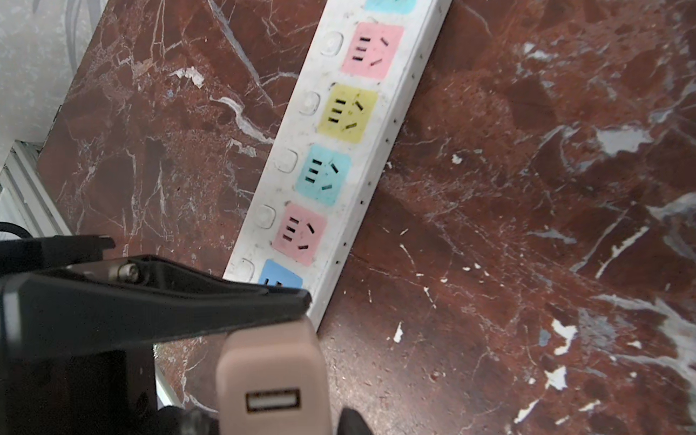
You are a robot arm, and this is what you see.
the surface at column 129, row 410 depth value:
13 centimetres
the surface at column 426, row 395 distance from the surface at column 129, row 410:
18 centimetres
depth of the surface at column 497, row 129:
25 centimetres
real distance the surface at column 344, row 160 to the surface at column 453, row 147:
7 centimetres
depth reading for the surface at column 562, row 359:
23 centimetres
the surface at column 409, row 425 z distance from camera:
25 centimetres
